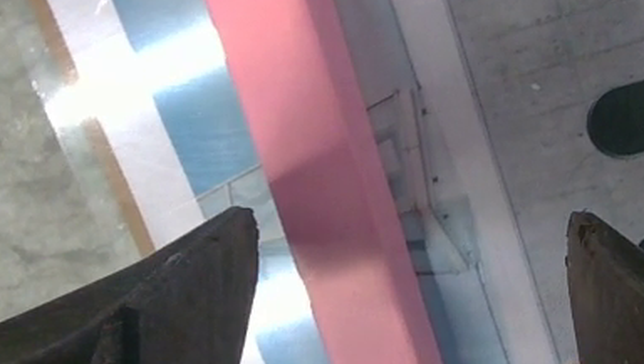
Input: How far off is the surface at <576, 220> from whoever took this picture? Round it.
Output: Roughly 5 inches
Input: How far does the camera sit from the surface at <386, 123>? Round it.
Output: Roughly 7 inches
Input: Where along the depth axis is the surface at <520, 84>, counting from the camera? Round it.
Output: Roughly 6 inches
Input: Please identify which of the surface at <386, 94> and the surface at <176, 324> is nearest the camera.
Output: The surface at <176, 324>
